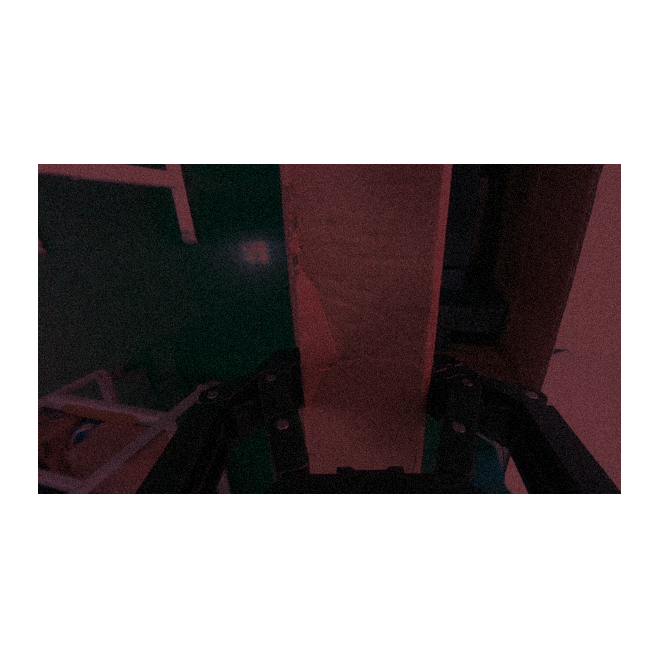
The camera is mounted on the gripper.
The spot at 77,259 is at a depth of 5.5 feet.
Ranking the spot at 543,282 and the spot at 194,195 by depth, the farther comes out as the spot at 194,195.
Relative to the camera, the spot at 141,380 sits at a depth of 6.5 feet.
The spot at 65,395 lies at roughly 5.0 feet from the camera.
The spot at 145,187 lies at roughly 4.5 feet from the camera.
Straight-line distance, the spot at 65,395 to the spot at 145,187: 3.7 feet.
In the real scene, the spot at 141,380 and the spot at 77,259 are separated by 2.7 feet, point to point.
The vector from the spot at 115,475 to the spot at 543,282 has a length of 4.7 feet.
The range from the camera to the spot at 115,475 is 3.6 feet.
